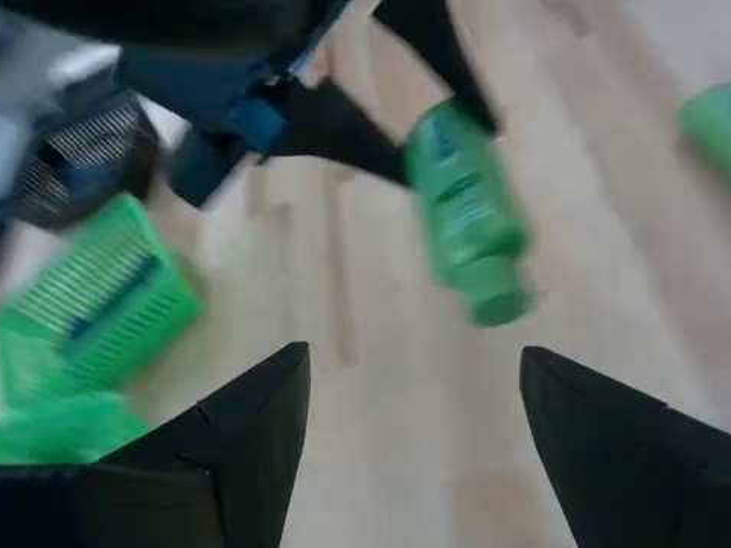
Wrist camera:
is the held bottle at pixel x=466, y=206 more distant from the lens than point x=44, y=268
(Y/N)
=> N
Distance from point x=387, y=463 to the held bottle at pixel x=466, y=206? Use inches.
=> 6.5 in
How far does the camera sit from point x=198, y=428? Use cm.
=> 6.8 cm
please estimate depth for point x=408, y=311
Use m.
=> 0.314 m
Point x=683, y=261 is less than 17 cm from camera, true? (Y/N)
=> N
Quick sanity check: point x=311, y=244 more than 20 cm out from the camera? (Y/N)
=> Y
